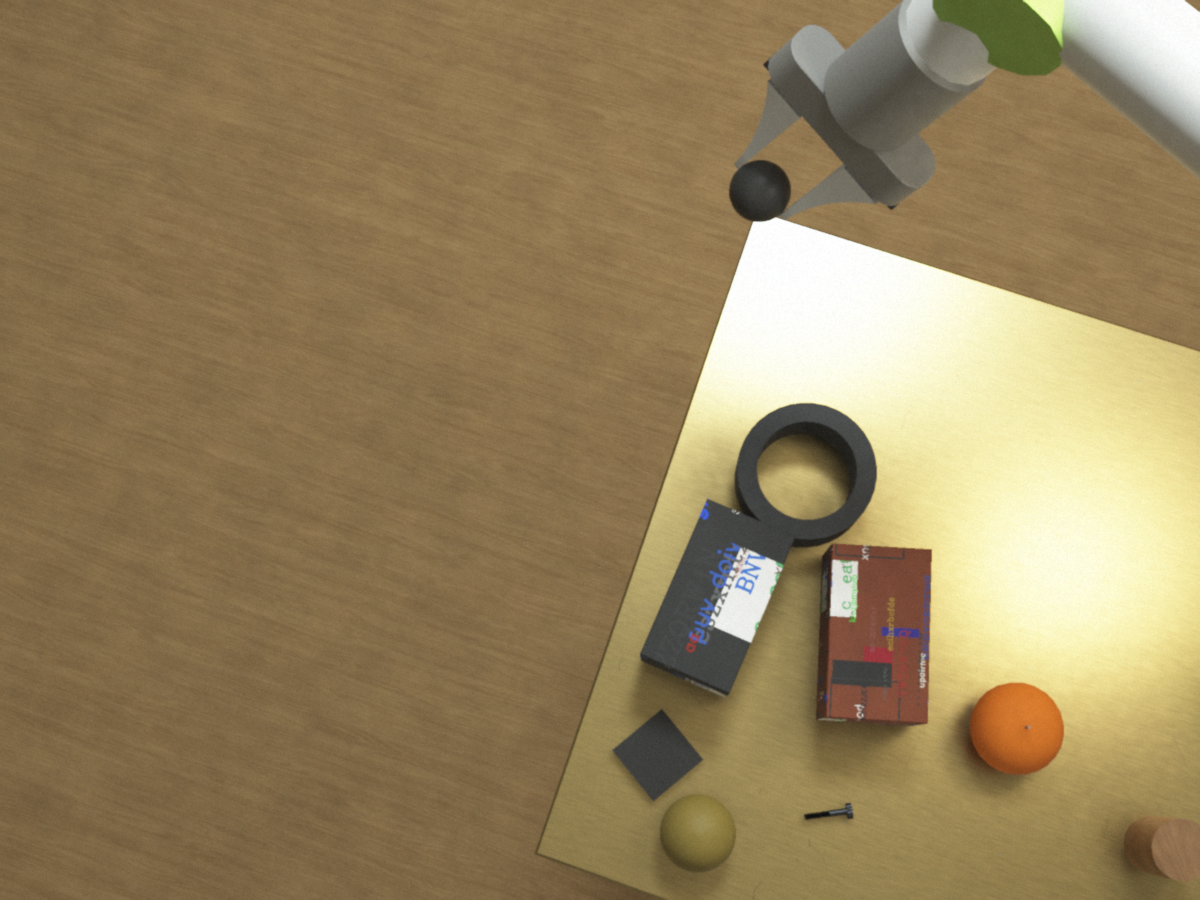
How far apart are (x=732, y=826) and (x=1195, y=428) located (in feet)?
1.580

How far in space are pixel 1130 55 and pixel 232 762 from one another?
1690mm

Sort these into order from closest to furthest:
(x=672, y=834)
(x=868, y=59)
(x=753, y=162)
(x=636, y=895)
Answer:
(x=868, y=59)
(x=753, y=162)
(x=672, y=834)
(x=636, y=895)

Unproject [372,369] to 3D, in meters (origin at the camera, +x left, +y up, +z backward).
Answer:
(0.320, 0.113, -2.256)

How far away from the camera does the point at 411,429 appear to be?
2.237 meters

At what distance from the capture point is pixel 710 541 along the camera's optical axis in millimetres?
1185

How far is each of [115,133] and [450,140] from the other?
1.610ft

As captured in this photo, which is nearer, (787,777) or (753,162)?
(753,162)

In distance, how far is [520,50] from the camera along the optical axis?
2.339 metres

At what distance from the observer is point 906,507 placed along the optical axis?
4.140ft

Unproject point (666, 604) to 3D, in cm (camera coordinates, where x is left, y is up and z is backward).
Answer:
(-4.9, -11.3, -117.8)

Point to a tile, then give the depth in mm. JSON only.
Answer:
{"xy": [657, 755], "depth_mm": 1224}

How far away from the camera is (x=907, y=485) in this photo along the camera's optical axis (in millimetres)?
1265

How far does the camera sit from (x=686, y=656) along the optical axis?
46.06 inches

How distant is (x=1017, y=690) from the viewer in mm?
1181

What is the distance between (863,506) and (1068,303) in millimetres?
1145

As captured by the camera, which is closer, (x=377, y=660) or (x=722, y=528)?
(x=722, y=528)

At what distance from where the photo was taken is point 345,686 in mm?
2173
